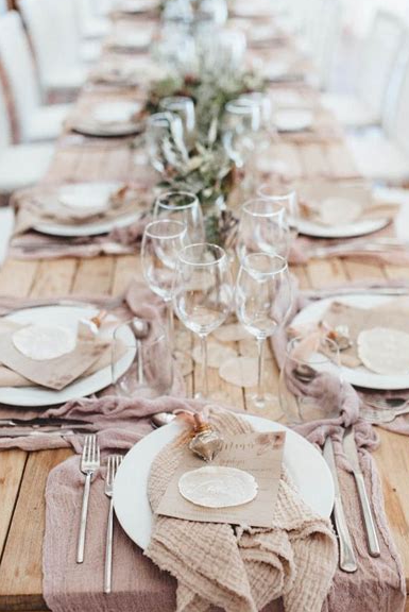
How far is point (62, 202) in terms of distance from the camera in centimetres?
196

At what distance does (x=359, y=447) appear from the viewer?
3.81 feet

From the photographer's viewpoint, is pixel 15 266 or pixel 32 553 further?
pixel 15 266

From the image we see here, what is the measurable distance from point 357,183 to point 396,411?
3.13ft

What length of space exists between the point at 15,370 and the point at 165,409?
29 centimetres

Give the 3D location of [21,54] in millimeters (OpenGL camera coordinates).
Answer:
(-837, 1151, -3619)

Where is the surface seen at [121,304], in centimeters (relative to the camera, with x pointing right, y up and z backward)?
(-17, 0, -158)

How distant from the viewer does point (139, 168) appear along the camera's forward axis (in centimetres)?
229

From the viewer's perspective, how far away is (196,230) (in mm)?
1511

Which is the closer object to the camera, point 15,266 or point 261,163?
point 15,266

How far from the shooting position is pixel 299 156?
2339 mm

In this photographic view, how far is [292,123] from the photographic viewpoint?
2590mm

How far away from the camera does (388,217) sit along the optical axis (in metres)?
1.86

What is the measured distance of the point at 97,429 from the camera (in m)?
1.21

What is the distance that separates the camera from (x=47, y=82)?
430cm

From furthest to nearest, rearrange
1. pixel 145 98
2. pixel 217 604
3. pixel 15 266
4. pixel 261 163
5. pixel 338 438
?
pixel 145 98, pixel 261 163, pixel 15 266, pixel 338 438, pixel 217 604

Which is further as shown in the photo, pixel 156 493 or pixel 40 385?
pixel 40 385

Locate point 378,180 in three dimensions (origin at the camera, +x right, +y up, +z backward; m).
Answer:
(0.65, 0.47, -2.91)

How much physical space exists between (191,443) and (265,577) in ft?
0.78

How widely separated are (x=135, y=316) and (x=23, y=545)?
1.94ft

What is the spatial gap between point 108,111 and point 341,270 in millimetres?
1348

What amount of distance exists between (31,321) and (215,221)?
0.42 meters

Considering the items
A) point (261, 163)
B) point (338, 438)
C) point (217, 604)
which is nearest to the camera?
point (217, 604)
